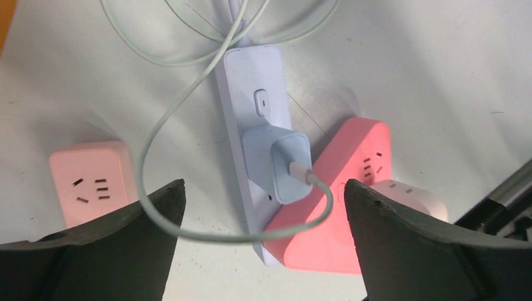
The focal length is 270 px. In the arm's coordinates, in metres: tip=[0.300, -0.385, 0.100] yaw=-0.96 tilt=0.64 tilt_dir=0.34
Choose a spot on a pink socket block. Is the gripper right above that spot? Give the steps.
Pink socket block: pixel (91, 169)
Where the gripper would land: (258, 171)
Offset right in the picture ~ -0.112 m
Offset up in the picture ~ -0.002 m
Picture right, in the arm's axes = (cos(yaw), sin(yaw)) = (cos(-0.96), sin(-0.96)) = (0.574, -0.819)
Picture up, in the arm's axes = (-sin(yaw), cos(yaw)) = (0.819, 0.574)
Move = offset right * picture right + offset up * picture up = -0.112 * (0.574, -0.819) + (-0.002) * (0.819, 0.574) = (-0.066, 0.091) m
Target = tip + move = (0.300, -0.385) + (-0.066, 0.091) = (0.234, -0.294) m
Length of the move = sqrt((-0.066)**2 + 0.091**2) = 0.112 m
Lined up (within 0.02 m)? 0.112 >= 0.02, so no
